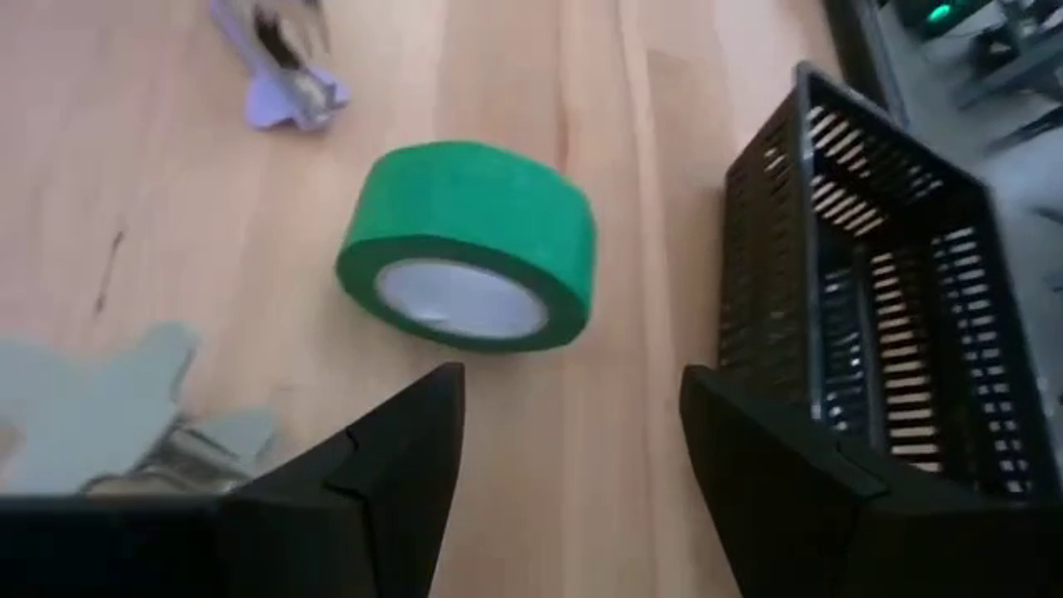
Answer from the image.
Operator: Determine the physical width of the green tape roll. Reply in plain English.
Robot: To grasp the green tape roll, the gripper must open about 5.7 centimeters.
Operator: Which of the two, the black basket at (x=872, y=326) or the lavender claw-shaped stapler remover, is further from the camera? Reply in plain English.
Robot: Between the black basket at (x=872, y=326) and the lavender claw-shaped stapler remover, the one lying at greater depth is the black basket.
